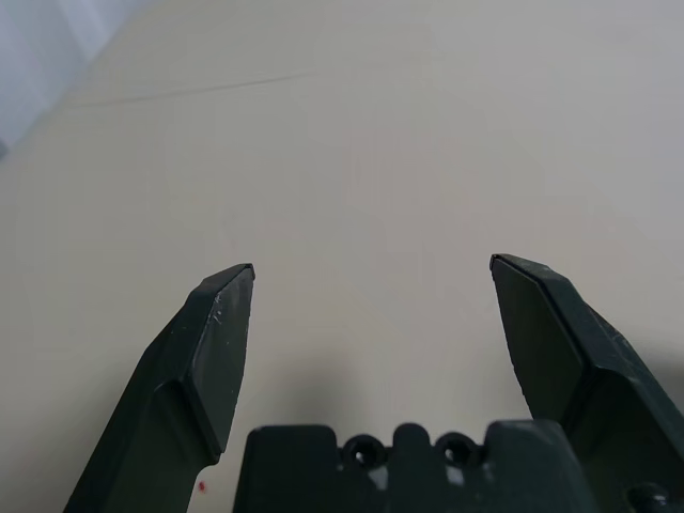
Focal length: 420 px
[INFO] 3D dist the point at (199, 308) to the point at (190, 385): 0.020 m.
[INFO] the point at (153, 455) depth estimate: 0.072 m.
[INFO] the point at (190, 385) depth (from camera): 0.078 m.
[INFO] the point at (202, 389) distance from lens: 0.083 m.
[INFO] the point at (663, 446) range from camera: 0.065 m.
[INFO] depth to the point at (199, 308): 0.094 m.
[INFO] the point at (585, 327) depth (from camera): 0.084 m.
